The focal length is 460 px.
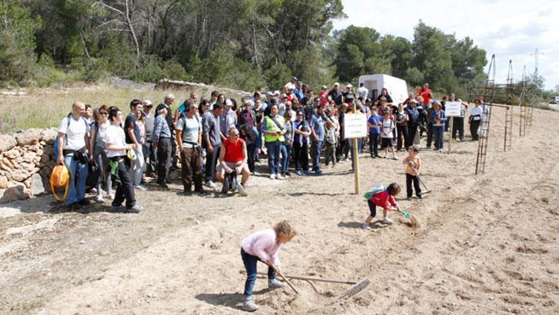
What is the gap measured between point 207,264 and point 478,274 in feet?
13.4

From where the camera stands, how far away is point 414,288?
21.3 feet

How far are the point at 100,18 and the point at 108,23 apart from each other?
949 millimetres

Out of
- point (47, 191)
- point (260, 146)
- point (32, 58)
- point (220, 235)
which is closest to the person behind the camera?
point (220, 235)

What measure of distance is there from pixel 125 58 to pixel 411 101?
17.8 metres

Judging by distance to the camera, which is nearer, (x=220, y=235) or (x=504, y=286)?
(x=504, y=286)

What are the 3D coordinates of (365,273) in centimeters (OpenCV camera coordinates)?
(132, 178, 713)

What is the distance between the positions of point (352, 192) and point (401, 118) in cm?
565

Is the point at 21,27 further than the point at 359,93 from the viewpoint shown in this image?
Yes

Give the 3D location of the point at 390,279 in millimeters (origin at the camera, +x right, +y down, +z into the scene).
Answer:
(1613, 1775, 6766)

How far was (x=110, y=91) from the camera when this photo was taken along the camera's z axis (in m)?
17.5

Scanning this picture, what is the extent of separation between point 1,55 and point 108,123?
14.3m

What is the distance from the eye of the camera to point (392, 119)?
50.2 feet

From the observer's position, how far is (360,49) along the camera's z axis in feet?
159

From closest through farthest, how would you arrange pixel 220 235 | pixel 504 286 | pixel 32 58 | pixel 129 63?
pixel 504 286 < pixel 220 235 < pixel 32 58 < pixel 129 63

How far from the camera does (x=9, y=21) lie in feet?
74.3

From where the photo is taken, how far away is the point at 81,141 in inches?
346

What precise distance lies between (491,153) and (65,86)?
59.0 ft

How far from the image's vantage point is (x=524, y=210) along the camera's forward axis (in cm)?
1049

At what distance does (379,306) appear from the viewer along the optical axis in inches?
237

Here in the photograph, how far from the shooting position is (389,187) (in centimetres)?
874

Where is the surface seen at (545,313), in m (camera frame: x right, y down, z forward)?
(3.32, 1.94, 5.79)

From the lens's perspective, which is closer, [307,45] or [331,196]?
[331,196]
